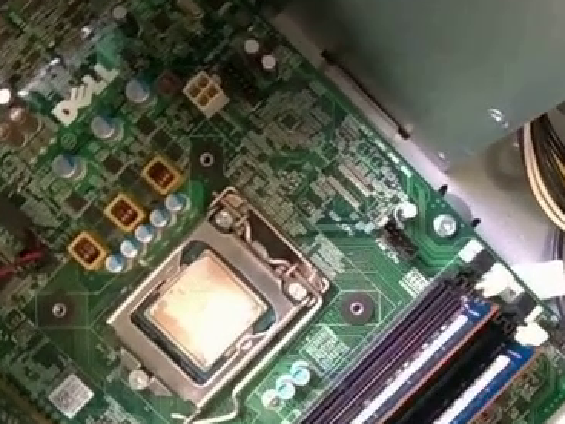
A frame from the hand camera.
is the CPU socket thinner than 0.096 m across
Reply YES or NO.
YES

